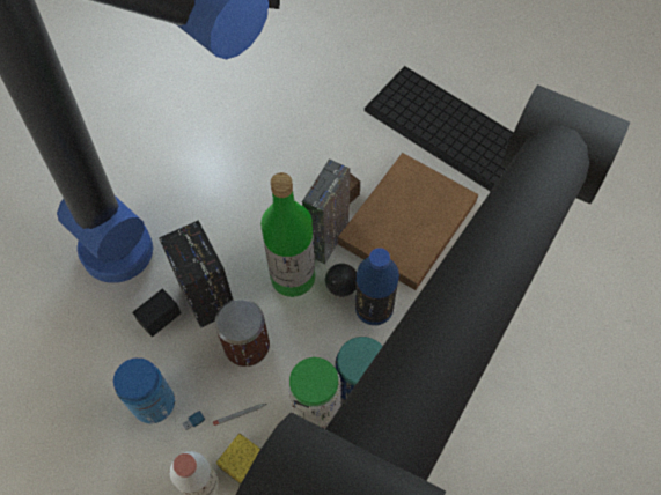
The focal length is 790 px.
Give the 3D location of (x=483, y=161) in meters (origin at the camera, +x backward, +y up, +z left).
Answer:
(-1.426, 0.156, -0.277)

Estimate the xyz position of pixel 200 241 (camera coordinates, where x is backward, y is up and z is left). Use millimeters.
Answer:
(-1188, 9, 193)

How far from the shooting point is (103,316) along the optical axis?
51.68 inches

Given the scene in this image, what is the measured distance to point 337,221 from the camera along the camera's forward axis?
4.260 feet

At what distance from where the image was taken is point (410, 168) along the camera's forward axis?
140.5 cm

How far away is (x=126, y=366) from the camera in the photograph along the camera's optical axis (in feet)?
3.734

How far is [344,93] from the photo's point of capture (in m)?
1.520

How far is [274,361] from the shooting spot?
1.273m

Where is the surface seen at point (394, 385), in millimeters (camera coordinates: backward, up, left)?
(-468, -82, -38)

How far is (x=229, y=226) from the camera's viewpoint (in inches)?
54.66

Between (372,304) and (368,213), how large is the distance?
204mm

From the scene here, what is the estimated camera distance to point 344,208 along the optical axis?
130.4 centimetres

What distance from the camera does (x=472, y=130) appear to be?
4.794 ft

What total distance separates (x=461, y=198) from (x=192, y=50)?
61.3 centimetres
